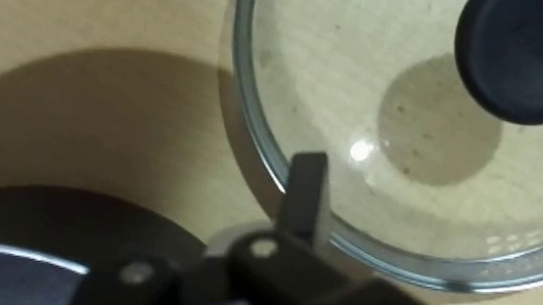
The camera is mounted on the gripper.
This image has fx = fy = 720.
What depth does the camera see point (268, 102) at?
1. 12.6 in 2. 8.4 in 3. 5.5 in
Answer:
1
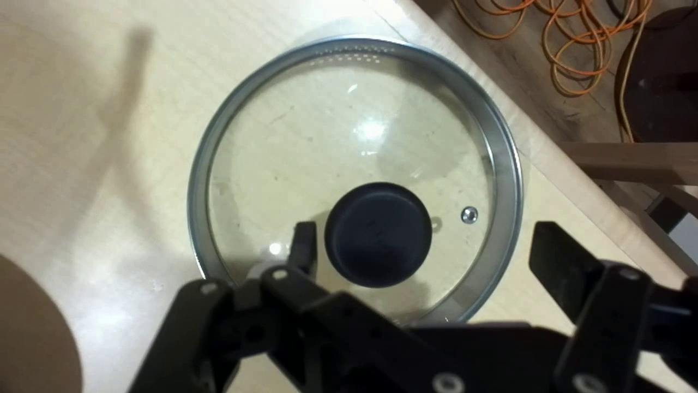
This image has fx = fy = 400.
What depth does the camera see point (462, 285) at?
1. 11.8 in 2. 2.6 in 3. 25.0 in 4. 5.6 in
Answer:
1
